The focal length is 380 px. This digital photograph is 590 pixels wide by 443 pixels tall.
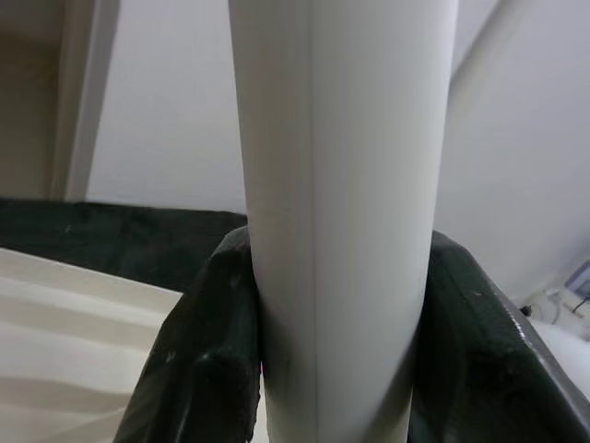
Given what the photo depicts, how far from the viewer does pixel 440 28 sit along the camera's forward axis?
0.181 feet

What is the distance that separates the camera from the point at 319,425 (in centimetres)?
6.9

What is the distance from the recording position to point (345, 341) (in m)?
0.062

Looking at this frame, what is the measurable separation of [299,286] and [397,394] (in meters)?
0.029

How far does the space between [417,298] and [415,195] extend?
0.060 feet

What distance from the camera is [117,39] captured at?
0.526m

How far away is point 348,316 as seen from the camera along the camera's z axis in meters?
0.060

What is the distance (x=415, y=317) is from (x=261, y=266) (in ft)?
0.092

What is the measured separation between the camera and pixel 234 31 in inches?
2.37

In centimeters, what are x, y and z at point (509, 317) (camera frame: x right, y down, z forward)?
(3.2, 1.5, 5.7)

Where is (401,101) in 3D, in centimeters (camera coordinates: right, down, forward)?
(1.5, -1.8, 5.4)

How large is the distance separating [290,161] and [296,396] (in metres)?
0.043

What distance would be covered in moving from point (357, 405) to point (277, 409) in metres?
0.018

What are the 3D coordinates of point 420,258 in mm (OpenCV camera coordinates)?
(20, 6, 62)

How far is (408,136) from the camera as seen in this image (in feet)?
0.184

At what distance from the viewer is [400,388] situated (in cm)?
6.9

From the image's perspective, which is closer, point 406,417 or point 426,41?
point 426,41

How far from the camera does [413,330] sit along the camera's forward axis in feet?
0.216

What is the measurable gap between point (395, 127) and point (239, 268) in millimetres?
36

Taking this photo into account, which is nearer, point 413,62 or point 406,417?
point 413,62
